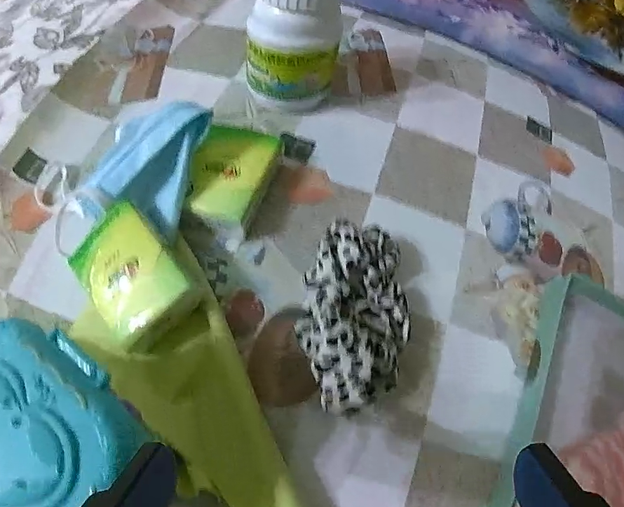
**Question:** Distance of the point at (395, 40) from the lens? Reply in plain English.
**Answer:** I'd say 13.7 inches.

**Question:** What's nearer the camera in this picture, the point at (55, 268) or the point at (512, 466)? Reply in plain English.
**Answer:** The closer one is the point at (512, 466).

**Question:** What depth does the camera see the point at (434, 8) at? Reply in plain English.
**Answer:** 13.7 inches, roughly.

**Question:** The point at (395, 40) is how far from the point at (148, 358)? Reply in plain English.
**Answer:** My estimate is 12.8 inches.

**Question:** What is the distance between the camera and the point at (148, 358)? Reply in plain English.
**Answer:** It's roughly 7.9 inches from the lens.

